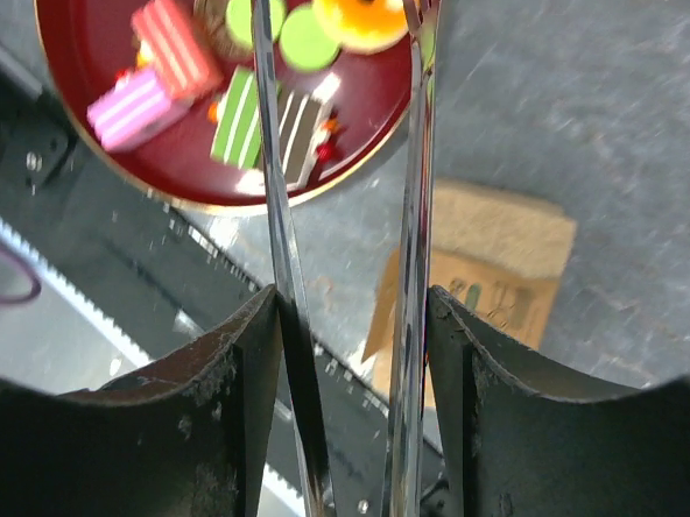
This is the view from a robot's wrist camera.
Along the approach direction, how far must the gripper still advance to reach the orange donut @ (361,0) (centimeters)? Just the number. 23
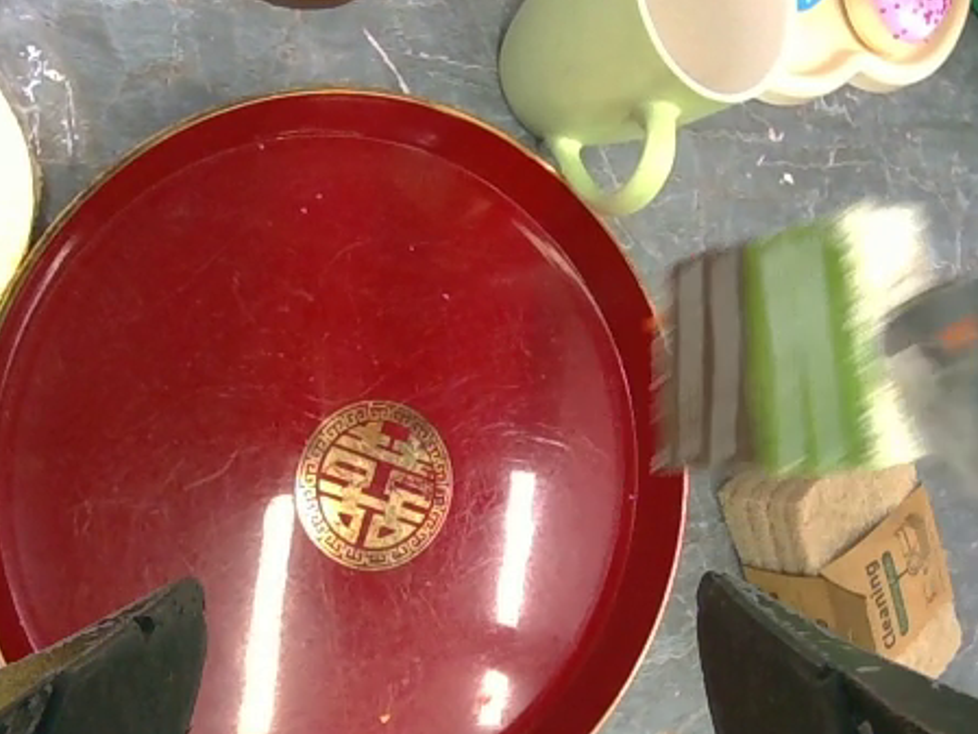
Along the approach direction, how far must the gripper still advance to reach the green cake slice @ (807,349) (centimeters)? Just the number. 9
